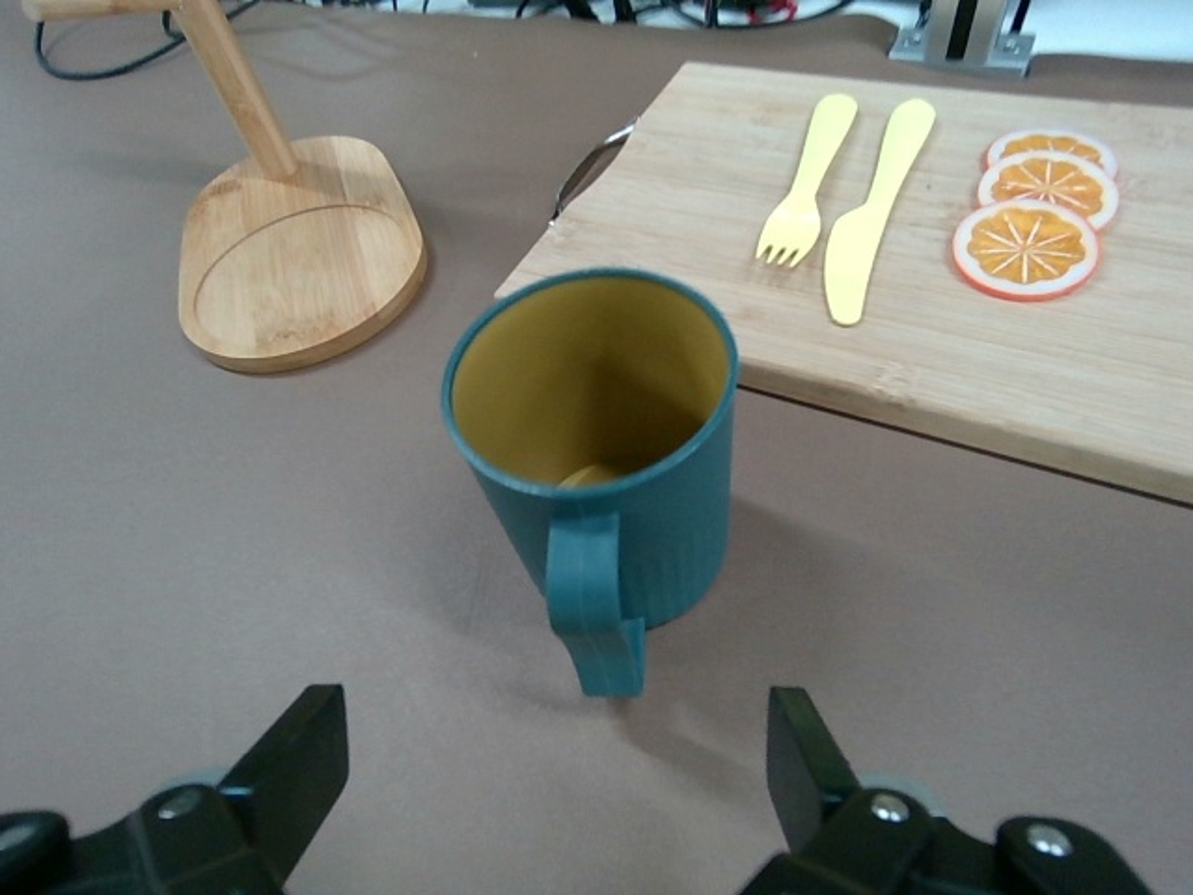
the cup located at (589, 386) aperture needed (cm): 7.1
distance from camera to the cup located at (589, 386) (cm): 25.9
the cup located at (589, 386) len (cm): 11.6
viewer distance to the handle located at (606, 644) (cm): 18.8
